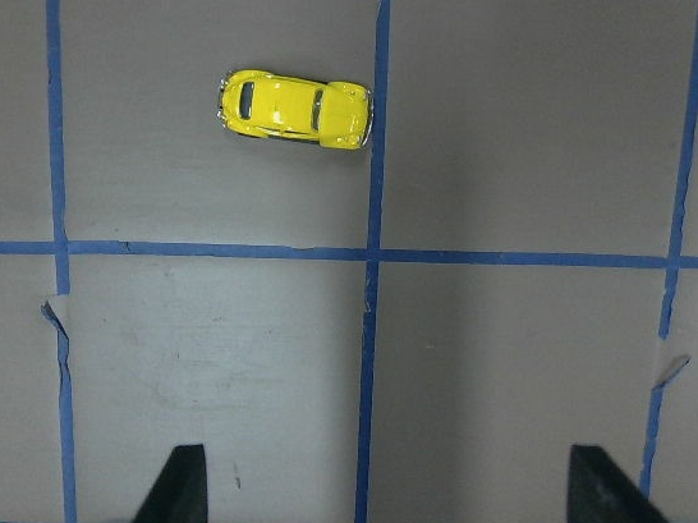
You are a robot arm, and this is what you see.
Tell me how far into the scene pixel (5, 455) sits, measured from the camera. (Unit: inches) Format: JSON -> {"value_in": 19}
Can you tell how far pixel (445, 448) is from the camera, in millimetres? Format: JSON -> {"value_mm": 500}
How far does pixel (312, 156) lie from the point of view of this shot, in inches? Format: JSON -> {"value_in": 18}
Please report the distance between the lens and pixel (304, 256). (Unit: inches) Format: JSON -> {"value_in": 18}
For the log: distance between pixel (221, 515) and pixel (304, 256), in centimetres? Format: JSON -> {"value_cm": 23}
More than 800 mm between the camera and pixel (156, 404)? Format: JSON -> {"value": false}
